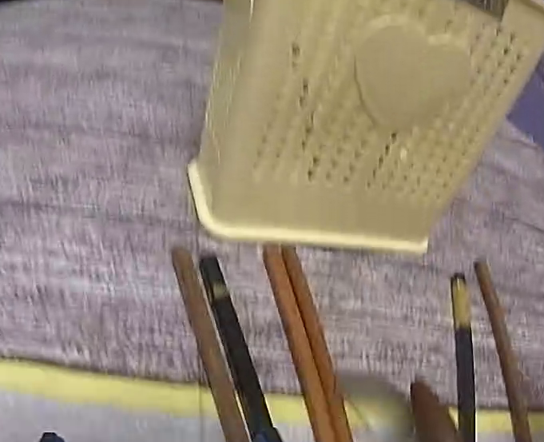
Please report the distance between the lens and the spot at pixel (275, 193). Answer in a sentence.
From the look of it, the spot at pixel (275, 193) is 223 mm from the camera.

Can you tell how far the spot at pixel (542, 166) is from the camera? Answer in a sentence.
From where the picture was taken, the spot at pixel (542, 166) is about 485 mm away.

Check if the spot at pixel (315, 414) is closer to camera than the spot at pixel (526, 208).
yes

Assess if the spot at pixel (133, 53) is at a larger distance from the camera than the spot at pixel (234, 343).
yes

From this vantage point, how far off is the spot at pixel (443, 149)? Answer in a sentence.
The spot at pixel (443, 149) sits 227 mm from the camera.

How far is the spot at pixel (275, 193) located from the spot at pixel (526, 208)? Answer in a sentence.
A string stretched from the spot at pixel (275, 193) to the spot at pixel (526, 208) would measure 270 mm.

